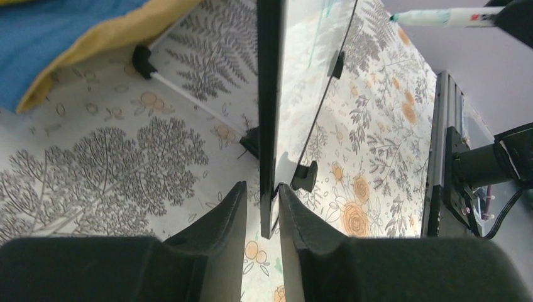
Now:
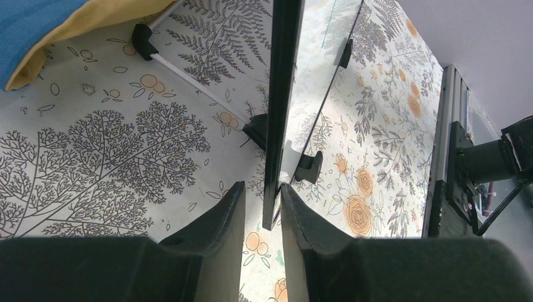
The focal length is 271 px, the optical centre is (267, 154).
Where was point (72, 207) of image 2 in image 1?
[77, 221]
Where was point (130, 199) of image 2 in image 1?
[132, 211]
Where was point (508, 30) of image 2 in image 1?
[498, 37]
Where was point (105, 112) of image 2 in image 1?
[107, 129]
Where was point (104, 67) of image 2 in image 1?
[106, 86]
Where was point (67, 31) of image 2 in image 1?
[72, 56]
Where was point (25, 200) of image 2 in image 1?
[33, 215]
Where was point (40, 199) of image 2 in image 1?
[47, 214]
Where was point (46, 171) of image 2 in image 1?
[53, 187]
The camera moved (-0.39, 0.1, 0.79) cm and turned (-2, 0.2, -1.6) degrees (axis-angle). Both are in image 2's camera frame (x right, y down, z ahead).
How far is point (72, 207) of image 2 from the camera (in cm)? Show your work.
In image 1: (77, 221)
Lens distortion: small
Corrected for the turn = (77, 221) rotated by (2, -0.2, 1.6) degrees = (75, 206)
Parallax in x = 75 - 72 = 3 px, too small to triangulate
Depth ≈ 13.9 cm
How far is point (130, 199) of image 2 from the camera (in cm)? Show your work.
In image 1: (132, 211)
Lens distortion: small
Corrected for the turn = (132, 211) rotated by (2, -0.2, 1.6) degrees = (130, 198)
Parallax in y = 198 - 199 = -1 px, too small to triangulate
Depth ≈ 15.6 cm
